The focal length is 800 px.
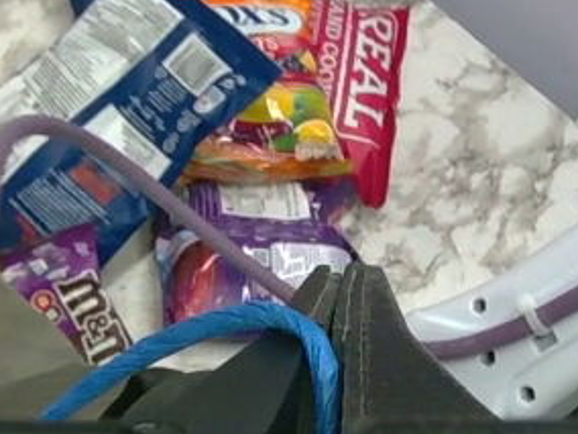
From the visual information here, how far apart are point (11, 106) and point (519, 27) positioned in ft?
1.644

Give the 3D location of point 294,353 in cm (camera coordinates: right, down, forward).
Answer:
(0.1, 1.7, 10.0)

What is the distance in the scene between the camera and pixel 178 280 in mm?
497

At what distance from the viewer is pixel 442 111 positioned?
2.281 feet

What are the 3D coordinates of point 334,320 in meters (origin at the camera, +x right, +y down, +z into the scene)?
(0.007, 0.015, 0.113)

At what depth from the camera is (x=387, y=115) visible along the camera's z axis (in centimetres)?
60.3

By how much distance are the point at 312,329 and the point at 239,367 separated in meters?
0.014

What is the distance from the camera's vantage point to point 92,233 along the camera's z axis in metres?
0.477

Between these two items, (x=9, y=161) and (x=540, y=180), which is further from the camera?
(x=540, y=180)

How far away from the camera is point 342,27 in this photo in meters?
0.616

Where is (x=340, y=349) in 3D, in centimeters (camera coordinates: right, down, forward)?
(0.7, 1.7, 10.2)

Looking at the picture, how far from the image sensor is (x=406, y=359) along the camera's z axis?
0.097 metres

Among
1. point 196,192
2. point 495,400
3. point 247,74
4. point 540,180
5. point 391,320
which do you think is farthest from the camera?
point 540,180

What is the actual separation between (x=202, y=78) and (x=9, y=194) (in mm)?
132

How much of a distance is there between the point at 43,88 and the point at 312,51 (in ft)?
0.605

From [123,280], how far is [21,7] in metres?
0.234

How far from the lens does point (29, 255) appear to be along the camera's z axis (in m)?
0.464

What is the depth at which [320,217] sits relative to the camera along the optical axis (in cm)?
56.5

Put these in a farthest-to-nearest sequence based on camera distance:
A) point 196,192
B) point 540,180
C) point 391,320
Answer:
point 540,180, point 196,192, point 391,320

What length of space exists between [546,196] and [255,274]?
314 millimetres

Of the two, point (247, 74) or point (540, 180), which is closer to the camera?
point (247, 74)

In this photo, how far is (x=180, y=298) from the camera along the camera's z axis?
1.610ft

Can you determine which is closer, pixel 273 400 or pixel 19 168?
pixel 273 400
